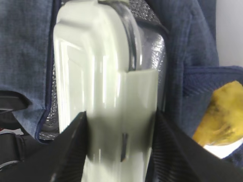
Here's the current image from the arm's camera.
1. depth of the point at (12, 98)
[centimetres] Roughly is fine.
19
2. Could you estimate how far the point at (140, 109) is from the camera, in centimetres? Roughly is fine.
9
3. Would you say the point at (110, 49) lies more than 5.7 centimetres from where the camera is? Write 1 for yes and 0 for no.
1
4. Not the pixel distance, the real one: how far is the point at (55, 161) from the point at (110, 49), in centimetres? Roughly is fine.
5
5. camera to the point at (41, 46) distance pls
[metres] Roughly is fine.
0.18
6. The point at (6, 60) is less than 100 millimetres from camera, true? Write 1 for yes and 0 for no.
0
